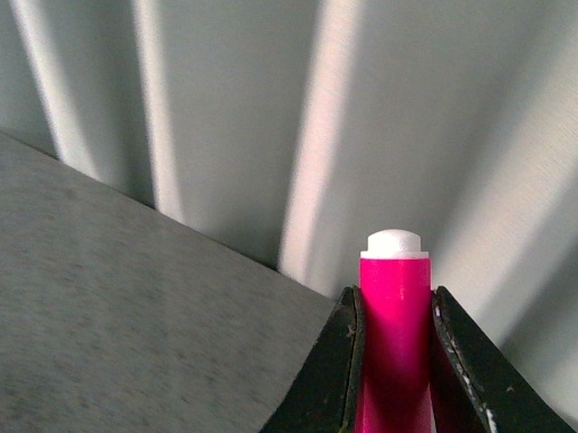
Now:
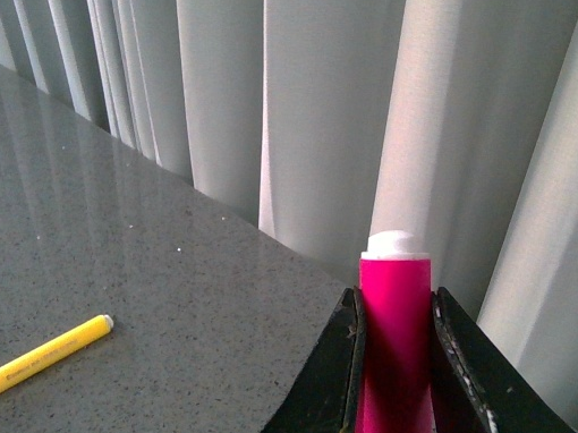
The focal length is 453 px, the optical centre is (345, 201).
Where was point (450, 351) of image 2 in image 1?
on the gripper
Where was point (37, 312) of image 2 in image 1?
out of view
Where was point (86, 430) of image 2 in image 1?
out of view
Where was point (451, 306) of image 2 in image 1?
on the gripper
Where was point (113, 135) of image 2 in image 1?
out of view
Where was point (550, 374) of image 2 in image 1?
[208, 206]
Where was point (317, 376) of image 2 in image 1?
on the gripper
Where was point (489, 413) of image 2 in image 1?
on the gripper
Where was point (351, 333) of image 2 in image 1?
on the gripper
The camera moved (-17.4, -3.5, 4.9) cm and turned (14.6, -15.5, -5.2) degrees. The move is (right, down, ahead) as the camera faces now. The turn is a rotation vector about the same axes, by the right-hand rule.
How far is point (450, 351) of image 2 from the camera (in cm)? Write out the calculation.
Same point in image 1: it moves with the camera, so can't triangulate
Estimated depth: about 7.6 cm
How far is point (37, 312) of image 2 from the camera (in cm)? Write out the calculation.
Same point in image 1: out of view, so can't triangulate
Estimated depth: about 38.1 cm
